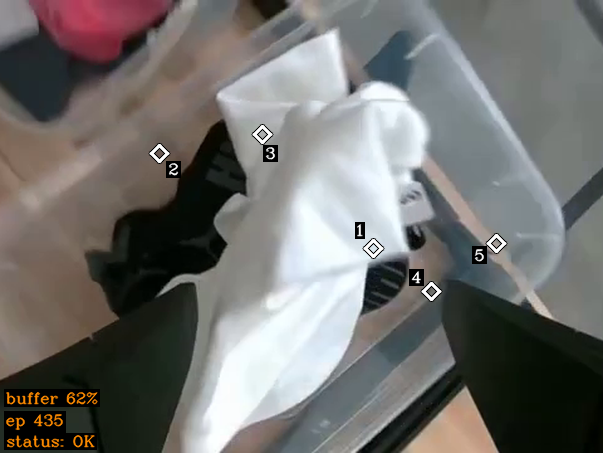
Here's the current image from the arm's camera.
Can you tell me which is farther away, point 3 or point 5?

Probably point 5.

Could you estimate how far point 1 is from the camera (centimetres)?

Looks like 12.5 centimetres.

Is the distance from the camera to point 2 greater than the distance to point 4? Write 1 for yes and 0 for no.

0

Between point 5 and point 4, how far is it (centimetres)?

It comes to 7.6 centimetres.

